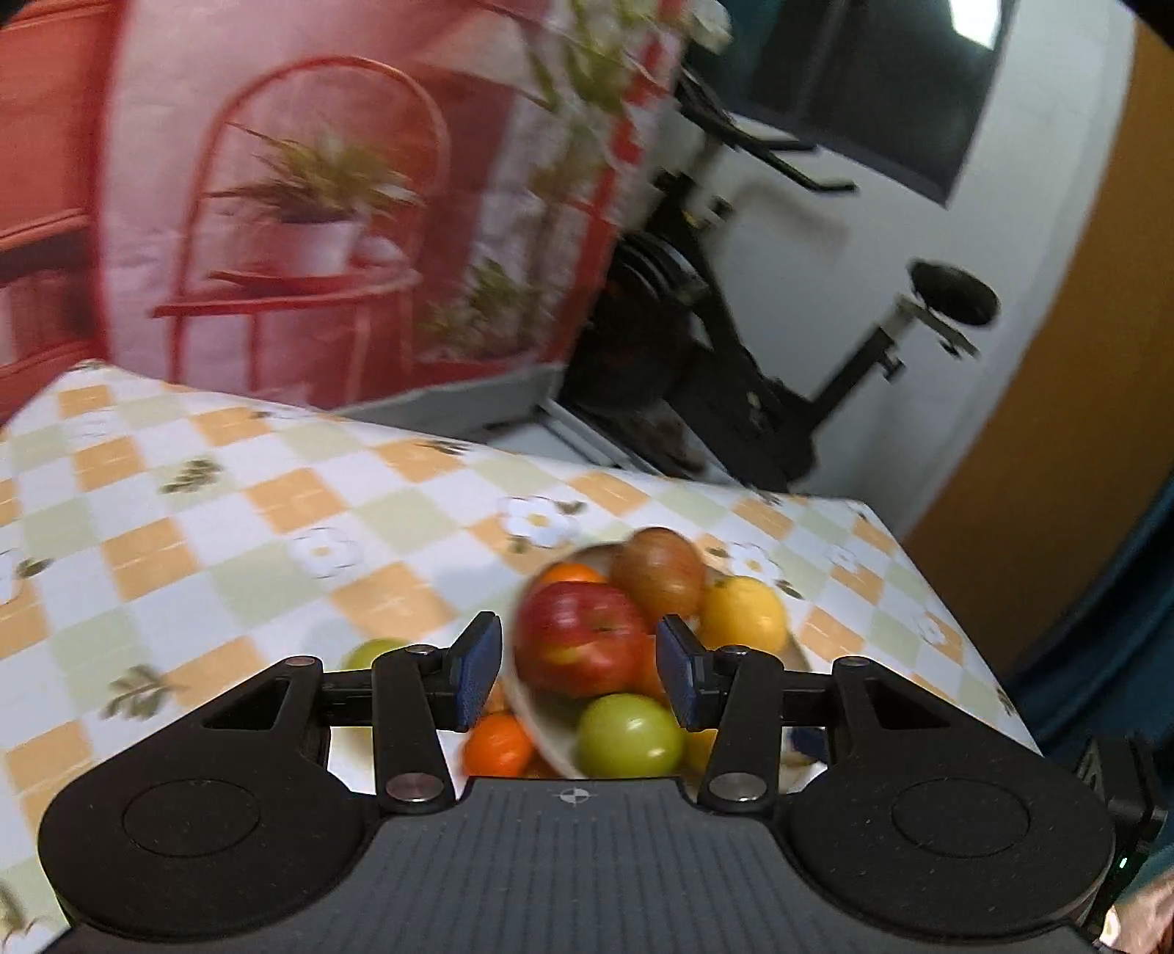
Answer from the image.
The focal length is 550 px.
[INFO] farther object (the exercise bike at column 642, row 379 | the bowl at column 548, row 717): the exercise bike
[INFO] grip width for the red apple at column 580, row 637: 0.056 m
